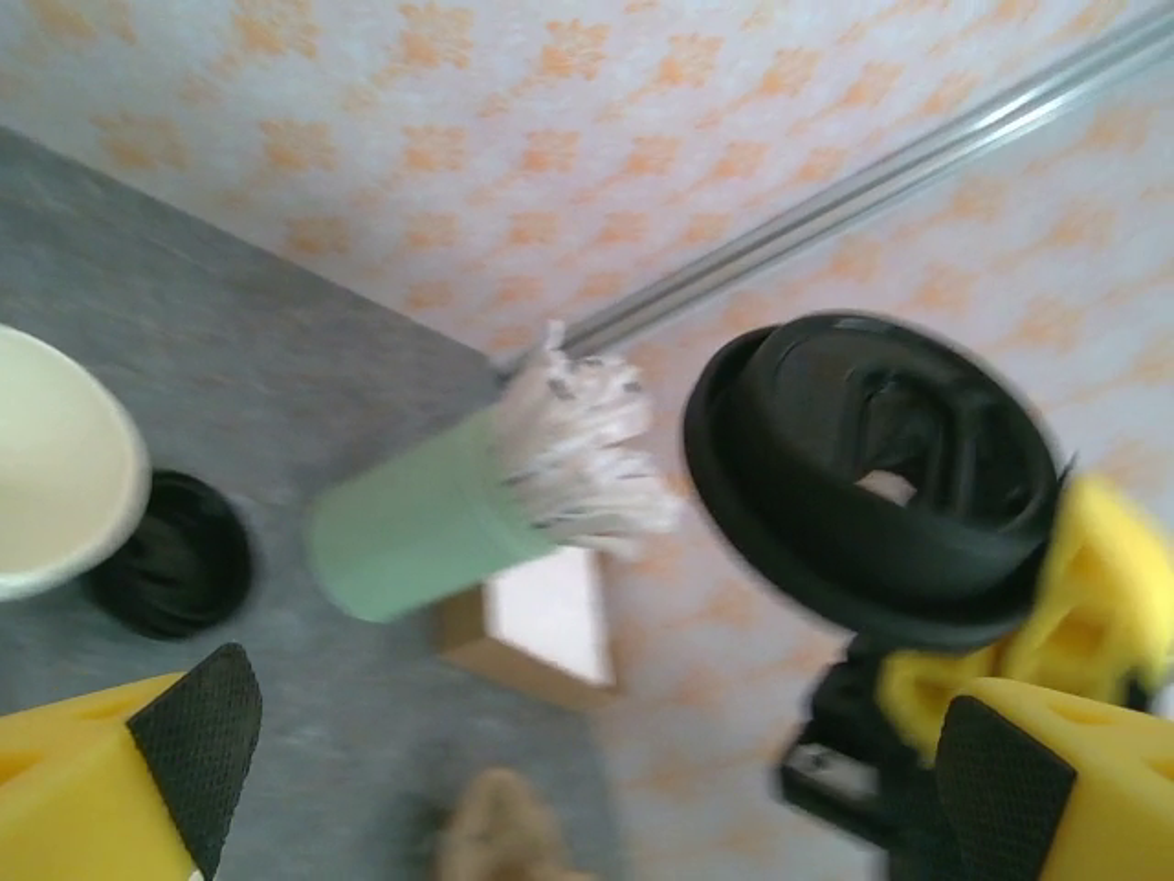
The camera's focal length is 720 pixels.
Can you estimate how wide the black lid near <177, 579> actually is? Reply in plain English. A gripper closing on the black lid near <177, 579> needs an opening of about 0.064 m.
Before the grasp: does the mint-green cup near <413, 531> fit within a 0.06 m grip aperture? Reply YES or NO. NO.
Camera-to-black lid near <177, 579> range? Reply in plain English. The black lid near <177, 579> appears at a camera distance of 0.377 m.
Using depth, how far is the mint-green cup near <413, 531> from the black lid near <177, 579>? Reply in plain English. In the real scene, the mint-green cup near <413, 531> and the black lid near <177, 579> are separated by 0.134 m, point to point.
